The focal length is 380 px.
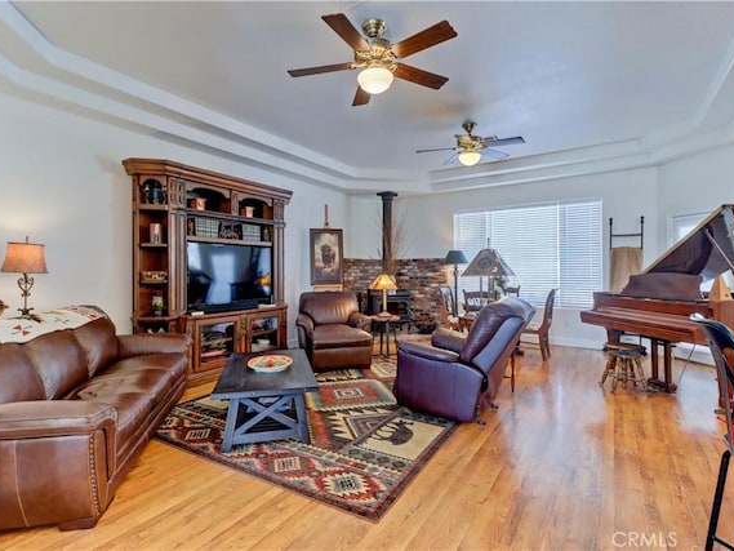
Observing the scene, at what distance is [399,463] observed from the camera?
245 centimetres

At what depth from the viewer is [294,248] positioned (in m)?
6.24

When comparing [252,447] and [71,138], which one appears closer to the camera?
[252,447]

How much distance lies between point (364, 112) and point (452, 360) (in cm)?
289

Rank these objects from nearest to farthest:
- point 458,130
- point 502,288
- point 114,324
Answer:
point 114,324 → point 458,130 → point 502,288

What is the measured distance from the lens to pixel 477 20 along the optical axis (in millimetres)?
2687

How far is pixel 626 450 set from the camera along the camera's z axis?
105 inches

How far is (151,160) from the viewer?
150 inches

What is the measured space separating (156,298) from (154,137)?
72.3 inches

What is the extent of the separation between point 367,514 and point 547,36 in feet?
11.4

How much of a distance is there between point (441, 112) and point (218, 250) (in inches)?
123

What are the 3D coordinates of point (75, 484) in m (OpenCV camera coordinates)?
(-1.39, 1.00, 1.75)

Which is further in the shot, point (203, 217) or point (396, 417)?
point (203, 217)

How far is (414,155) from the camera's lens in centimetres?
597

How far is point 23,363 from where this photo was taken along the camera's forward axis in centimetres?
229

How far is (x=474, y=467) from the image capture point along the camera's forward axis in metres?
2.44

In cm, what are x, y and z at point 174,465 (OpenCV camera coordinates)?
(-125, 123, 240)

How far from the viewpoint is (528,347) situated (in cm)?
610

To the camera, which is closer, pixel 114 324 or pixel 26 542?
pixel 26 542

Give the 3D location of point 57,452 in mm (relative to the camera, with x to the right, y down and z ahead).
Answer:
(-1450, 827, 1711)

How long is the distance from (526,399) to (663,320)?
54.5 inches

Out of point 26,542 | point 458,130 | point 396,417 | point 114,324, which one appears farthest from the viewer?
point 458,130

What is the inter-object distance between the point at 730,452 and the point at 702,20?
291cm
